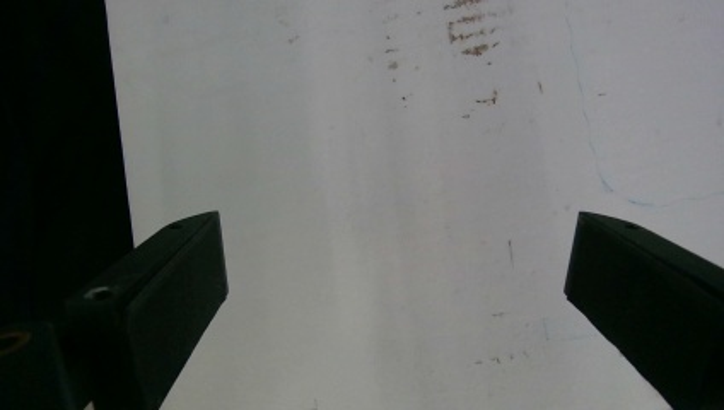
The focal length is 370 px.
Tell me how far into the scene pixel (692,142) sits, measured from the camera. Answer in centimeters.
23.2 cm

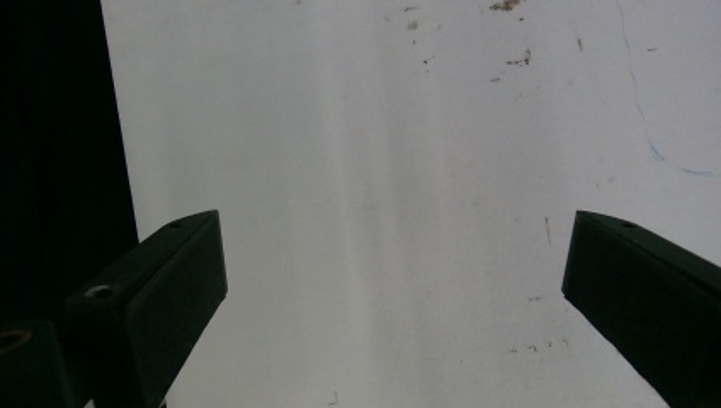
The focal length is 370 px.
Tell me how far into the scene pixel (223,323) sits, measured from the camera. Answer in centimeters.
21.6 cm

